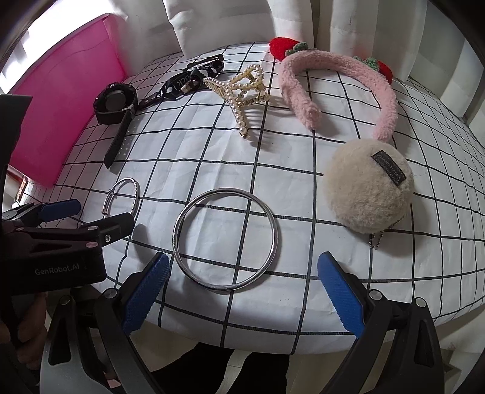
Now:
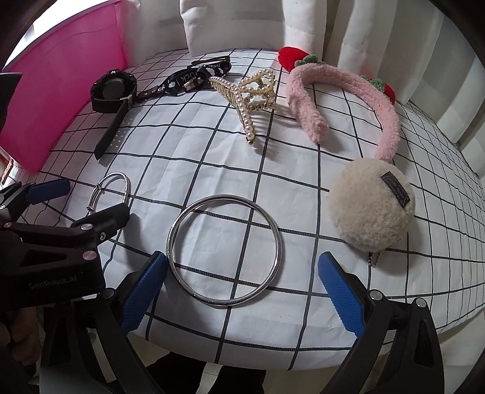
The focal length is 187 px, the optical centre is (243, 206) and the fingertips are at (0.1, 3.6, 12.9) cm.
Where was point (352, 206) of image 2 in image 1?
[342, 187]
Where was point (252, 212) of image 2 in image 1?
[250, 201]
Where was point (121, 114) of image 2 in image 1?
[125, 123]
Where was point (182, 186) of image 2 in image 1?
[185, 184]
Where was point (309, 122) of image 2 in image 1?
[300, 109]
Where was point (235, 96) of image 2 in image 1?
[226, 94]
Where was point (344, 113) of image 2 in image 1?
[340, 97]
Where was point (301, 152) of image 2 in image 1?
[295, 140]
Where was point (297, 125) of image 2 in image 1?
[291, 113]
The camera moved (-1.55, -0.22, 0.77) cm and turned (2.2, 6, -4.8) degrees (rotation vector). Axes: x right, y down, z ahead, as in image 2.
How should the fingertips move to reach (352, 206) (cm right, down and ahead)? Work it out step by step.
Same point in image 1: (342, 187)
Lens distortion: too large to triangulate
Estimated depth: about 9.4 cm
Right of the camera: about 6.2 cm
Down from the camera: about 0.0 cm
Offset = (right, down, depth) - fingertips = (6.2, 0.0, 9.4) - (0.1, 3.6, 12.9) = (6.1, -3.6, -3.5) cm
Between the fingers? no
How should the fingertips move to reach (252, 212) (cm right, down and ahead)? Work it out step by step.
Same point in image 1: (250, 201)
Lens distortion: small
Corrected for the turn = (250, 201) rotated by (-2.2, -6, 4.8) degrees = (231, 208)
Shift in x = 231 - 252 = -21 px
Pixels from centre = 231 - 243 = -12 px
Depth = (focal length * move right - pixels from centre * move ahead) / shift = (187 * (-1.55) - (-12) * 0.77) / (-21) = (-289.85 - (-9.24)) / (-21) = -280.61 / (-21) = 13.4 cm
Right of the camera = (x - centre x) * depth / focal length = (252 - 243) * 13.4 / 187 = 0.6 cm
Down from the camera = (y - centre y) * depth / focal length = (212 - 206) * 13.4 / 187 = 0.4 cm
Offset = (right, down, depth) - fingertips = (0.6, 0.4, 13.4) - (0.1, 3.6, 12.9) = (0.5, -3.2, 0.5) cm
Between the fingers? no
